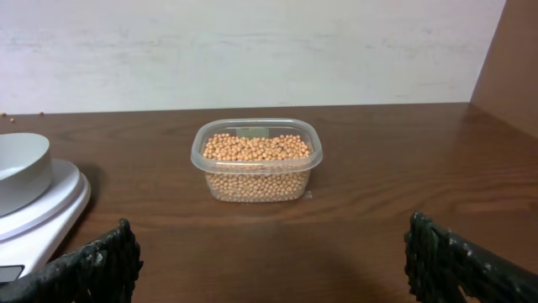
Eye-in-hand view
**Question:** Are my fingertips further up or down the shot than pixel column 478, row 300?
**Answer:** up

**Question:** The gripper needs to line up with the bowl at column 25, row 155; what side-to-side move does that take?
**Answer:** 0.297 m to the left

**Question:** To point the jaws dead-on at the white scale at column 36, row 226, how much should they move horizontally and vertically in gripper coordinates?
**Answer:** 0.245 m to the left, 0.122 m down

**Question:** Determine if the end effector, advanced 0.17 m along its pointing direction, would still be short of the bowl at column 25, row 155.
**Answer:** yep

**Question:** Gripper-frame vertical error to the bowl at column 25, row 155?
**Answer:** 0.072 m down

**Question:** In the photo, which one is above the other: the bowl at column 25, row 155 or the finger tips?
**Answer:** the bowl at column 25, row 155

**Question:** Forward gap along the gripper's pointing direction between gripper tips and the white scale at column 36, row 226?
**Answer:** around 0.153 m

